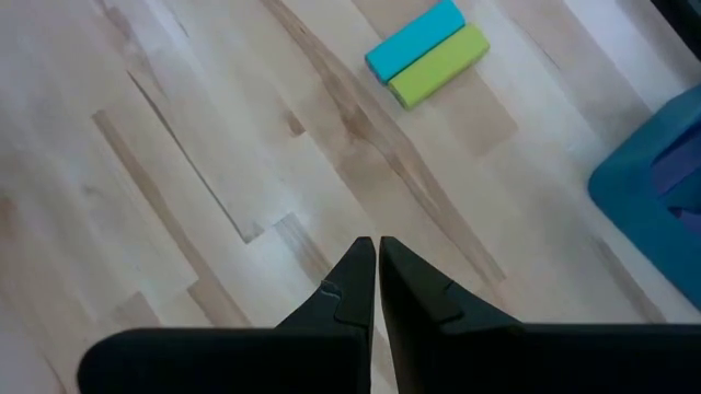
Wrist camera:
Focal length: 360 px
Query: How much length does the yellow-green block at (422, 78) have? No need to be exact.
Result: 8 cm end to end.
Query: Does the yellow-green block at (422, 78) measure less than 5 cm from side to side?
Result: Yes
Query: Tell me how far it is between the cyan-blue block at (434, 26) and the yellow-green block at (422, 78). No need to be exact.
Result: roughly 4 cm
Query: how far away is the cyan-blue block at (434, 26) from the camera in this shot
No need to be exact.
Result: That's 26 cm.
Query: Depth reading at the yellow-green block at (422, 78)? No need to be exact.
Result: It's roughly 26 cm from the lens.
